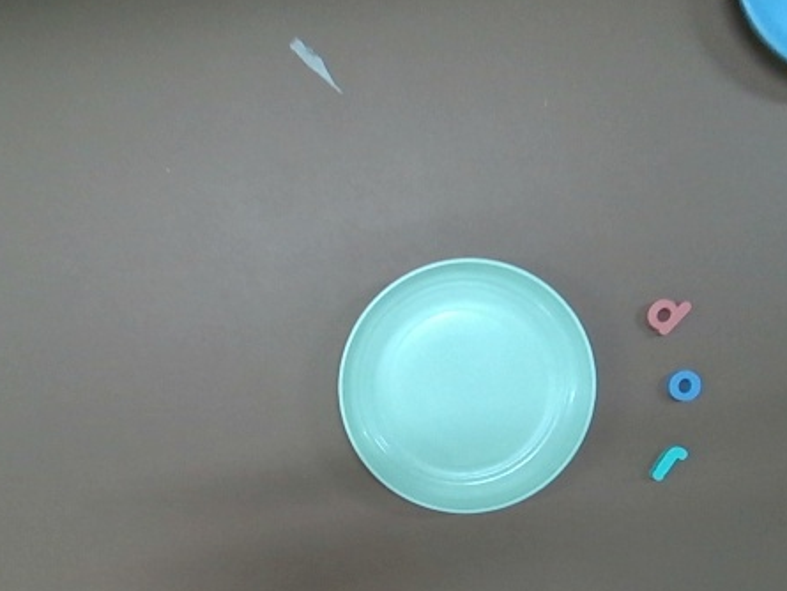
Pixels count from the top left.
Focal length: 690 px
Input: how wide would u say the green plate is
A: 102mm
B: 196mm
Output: B
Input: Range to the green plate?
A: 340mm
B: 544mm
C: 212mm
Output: B
